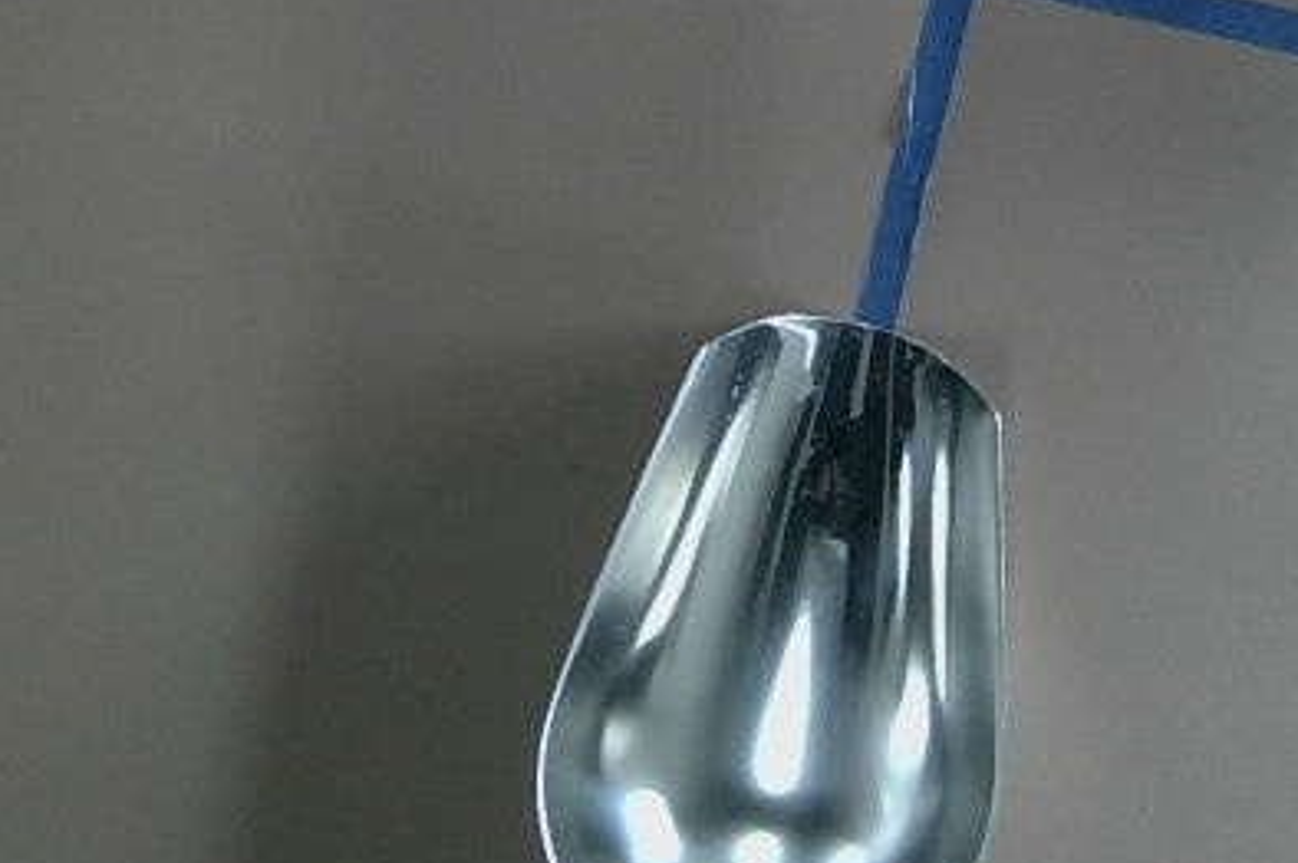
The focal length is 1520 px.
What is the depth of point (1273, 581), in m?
0.362
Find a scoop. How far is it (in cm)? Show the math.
Location: (765, 762)
Edge pixels: (553, 705), (996, 738)
Size in the image = √((996 − 553)² + (738 − 705)²) = 444 px
True size ≈ 9.7 cm
Distance from the camera = focal length × true size / size in the image = 1520 × 9.7 / 444 = 33.2 cm
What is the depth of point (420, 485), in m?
0.364
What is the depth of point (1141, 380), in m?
0.362
